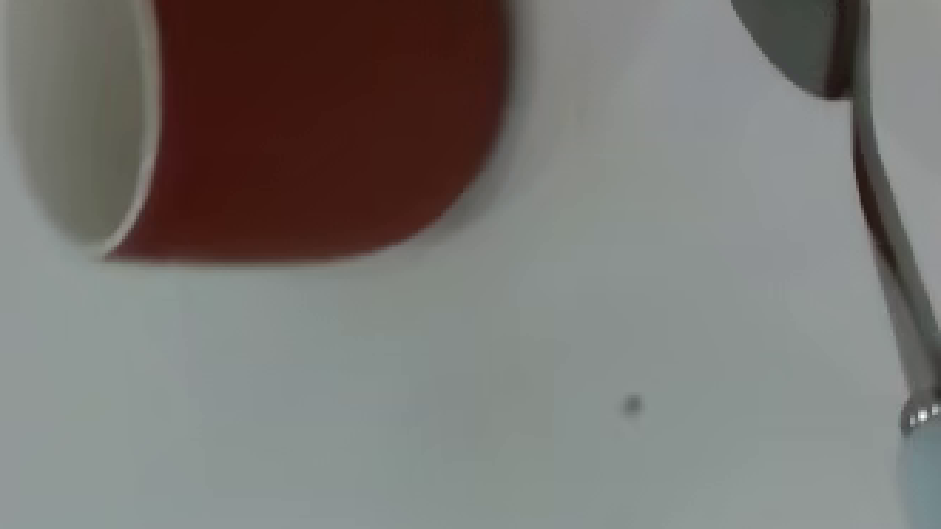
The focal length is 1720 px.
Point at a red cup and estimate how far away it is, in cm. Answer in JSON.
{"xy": [260, 21], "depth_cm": 33.4}
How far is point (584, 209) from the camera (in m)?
0.364
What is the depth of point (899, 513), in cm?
30.8
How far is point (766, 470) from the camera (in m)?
0.333
